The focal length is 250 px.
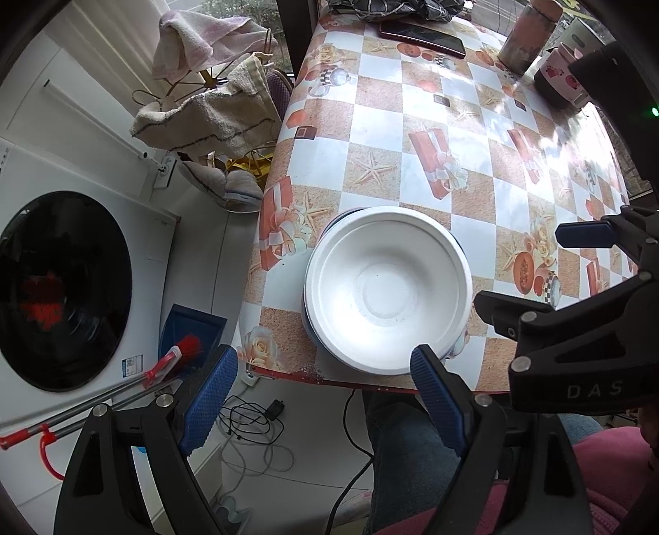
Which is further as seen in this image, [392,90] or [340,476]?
[340,476]

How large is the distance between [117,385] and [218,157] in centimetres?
81.8

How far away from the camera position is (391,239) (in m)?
0.219

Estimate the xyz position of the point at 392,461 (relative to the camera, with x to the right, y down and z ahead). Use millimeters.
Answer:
(90, 235, 259)

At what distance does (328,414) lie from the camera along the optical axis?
30.84 inches

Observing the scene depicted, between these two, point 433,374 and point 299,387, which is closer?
point 433,374

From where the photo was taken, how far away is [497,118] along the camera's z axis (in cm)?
26.1

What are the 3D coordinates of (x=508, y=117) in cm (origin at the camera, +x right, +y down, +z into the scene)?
(29.8, -26.3, 26.0)

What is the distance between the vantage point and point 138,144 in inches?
26.30

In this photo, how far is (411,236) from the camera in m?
0.211

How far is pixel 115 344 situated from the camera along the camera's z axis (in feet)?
1.810

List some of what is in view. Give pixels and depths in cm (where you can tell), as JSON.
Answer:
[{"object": "white foam bowl", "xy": [387, 288], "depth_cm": 23.1}, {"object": "red-bristled broom", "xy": [173, 362], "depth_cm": 61.9}, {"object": "gold drying rack", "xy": [209, 80], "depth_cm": 39.1}, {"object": "white front-loading washing machine", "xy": [66, 288]}]

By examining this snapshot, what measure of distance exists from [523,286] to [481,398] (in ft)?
0.881

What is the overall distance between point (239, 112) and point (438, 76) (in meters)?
0.351

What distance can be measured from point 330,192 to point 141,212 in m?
0.688

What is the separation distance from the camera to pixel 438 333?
19.4 centimetres

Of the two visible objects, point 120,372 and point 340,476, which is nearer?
point 120,372

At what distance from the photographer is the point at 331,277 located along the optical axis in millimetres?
213
